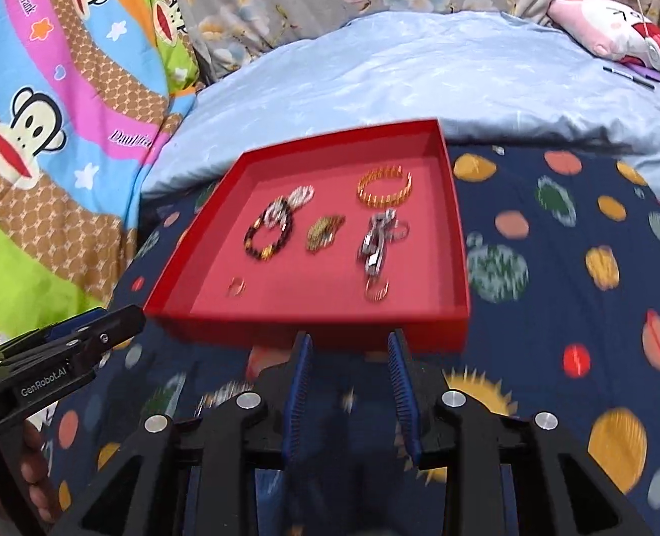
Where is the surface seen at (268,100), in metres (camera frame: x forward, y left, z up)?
(0.535, 0.123, 0.323)

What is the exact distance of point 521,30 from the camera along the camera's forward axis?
605mm

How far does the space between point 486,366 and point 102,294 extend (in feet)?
1.659

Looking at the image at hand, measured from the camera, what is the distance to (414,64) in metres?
0.496

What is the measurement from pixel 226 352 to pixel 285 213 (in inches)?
5.82

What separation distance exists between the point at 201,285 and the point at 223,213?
87mm

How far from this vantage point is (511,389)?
0.152 meters

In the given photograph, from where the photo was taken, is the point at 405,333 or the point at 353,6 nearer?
the point at 405,333

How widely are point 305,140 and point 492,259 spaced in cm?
24.3

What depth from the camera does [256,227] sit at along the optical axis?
323 millimetres

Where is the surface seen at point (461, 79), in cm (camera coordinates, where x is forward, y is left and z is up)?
(39.8, -20.4, 30.2)

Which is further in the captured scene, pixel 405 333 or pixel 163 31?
pixel 163 31

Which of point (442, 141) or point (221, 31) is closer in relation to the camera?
point (442, 141)

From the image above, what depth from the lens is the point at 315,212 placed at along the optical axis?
1.032ft

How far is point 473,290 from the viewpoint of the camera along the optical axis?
8.00 inches

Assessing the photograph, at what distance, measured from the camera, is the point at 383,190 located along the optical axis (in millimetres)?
307

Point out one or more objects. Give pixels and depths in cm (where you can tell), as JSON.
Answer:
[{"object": "dark bead bracelet", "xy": [267, 236]}, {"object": "pink plush", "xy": [614, 27]}, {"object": "navy planet-print cloth", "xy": [573, 278], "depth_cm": 18.0}, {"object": "red tray", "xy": [454, 329], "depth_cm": 15.3}, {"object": "gold bangle", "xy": [385, 185]}]

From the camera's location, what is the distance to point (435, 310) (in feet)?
0.669
